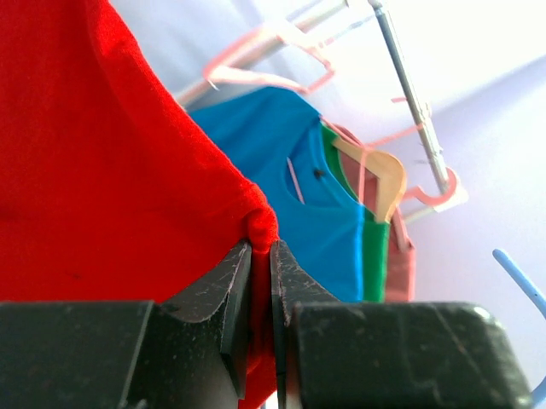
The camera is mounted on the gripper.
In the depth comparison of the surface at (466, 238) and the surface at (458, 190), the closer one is the surface at (458, 190).
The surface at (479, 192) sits 77cm from the camera.
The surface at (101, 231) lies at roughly 17cm from the camera.
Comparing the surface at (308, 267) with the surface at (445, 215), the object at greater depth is the surface at (445, 215).
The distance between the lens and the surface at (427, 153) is 53cm.
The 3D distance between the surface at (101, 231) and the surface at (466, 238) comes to 79cm.
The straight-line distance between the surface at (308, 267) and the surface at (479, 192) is 54cm.
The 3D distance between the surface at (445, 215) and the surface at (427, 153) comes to 32cm.
